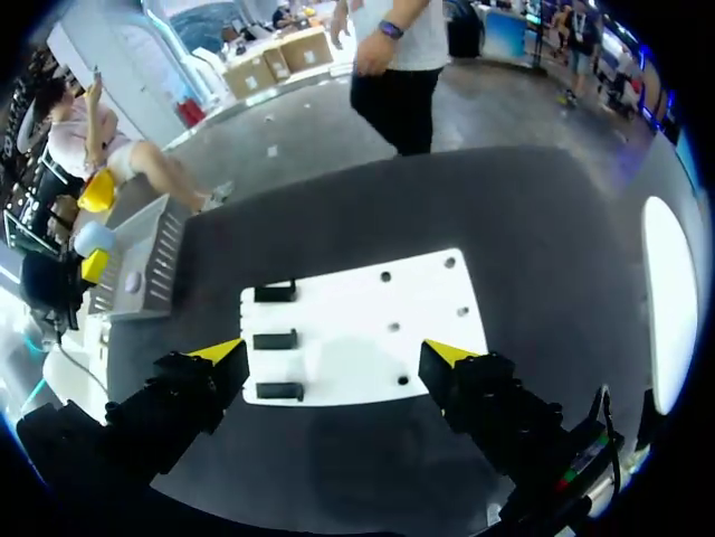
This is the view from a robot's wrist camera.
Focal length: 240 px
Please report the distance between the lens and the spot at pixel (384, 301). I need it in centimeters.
26.3 cm

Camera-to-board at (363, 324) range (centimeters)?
25.8 cm

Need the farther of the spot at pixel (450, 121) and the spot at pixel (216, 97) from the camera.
the spot at pixel (216, 97)

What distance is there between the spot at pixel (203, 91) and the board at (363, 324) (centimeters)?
356.9 cm

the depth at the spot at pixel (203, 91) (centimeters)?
215.0 cm

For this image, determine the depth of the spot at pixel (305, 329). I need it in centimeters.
27.1 cm

